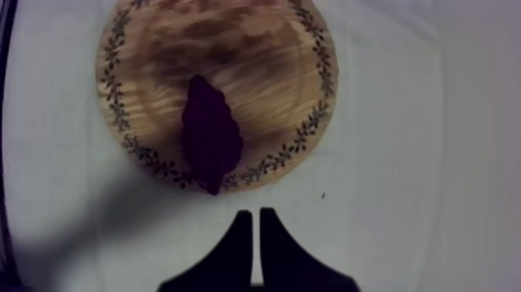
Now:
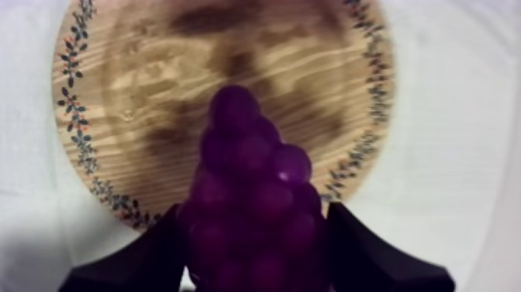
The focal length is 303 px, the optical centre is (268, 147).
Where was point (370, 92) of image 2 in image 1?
[320, 73]
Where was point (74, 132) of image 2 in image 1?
[112, 101]
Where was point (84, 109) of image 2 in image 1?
[121, 84]
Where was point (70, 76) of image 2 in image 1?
[111, 62]
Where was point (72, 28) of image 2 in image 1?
[113, 29]
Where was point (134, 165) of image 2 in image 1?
[156, 124]
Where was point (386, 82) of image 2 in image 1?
[331, 67]
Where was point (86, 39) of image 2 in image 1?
[124, 37]
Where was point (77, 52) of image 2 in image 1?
[117, 45]
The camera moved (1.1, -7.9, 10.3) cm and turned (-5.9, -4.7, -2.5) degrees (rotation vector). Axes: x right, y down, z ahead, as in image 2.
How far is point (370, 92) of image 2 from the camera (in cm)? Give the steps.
In image 1: (320, 73)
Lens distortion: small
With the camera's turn undone = (320, 73) rotated by (5.9, 4.7, 2.5) degrees = (352, 40)
Disparity in y = 40 − 92 = -52 px
Pixels from centre = 40 − 147 = -107 px
Depth = (focal length × move down − pixels from centre × move ahead) / disparity = (303 × (-7.9) − (-107) × 10.3) / (-52) = (-2393.7 − (-1102.1)) / (-52) = -1291.6 / (-52) = 24.8 cm
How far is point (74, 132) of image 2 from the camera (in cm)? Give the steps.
In image 1: (112, 101)
Lens distortion: too large to triangulate
Estimated depth ≈ 21.1 cm
